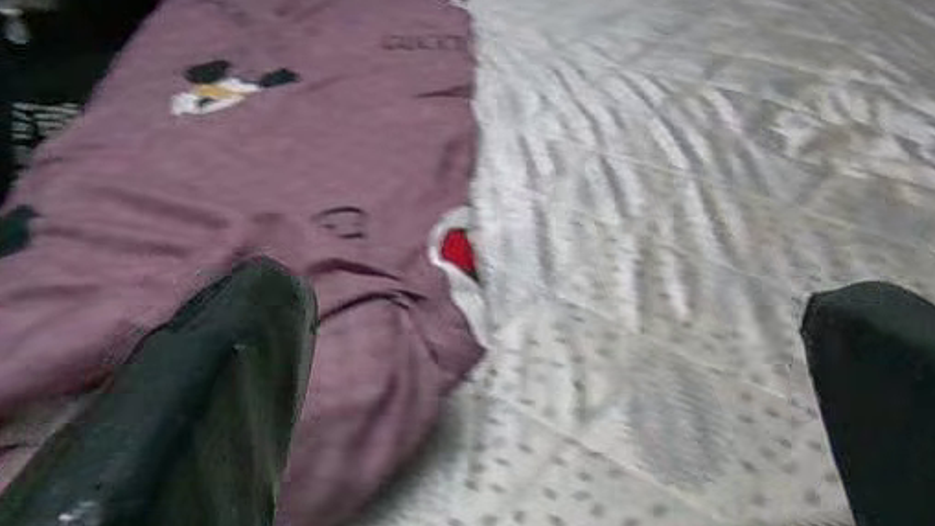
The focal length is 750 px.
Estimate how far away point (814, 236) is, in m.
0.58
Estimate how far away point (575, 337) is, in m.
0.50
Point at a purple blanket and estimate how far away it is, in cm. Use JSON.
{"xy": [282, 114], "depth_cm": 76.2}
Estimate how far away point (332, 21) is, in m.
0.96
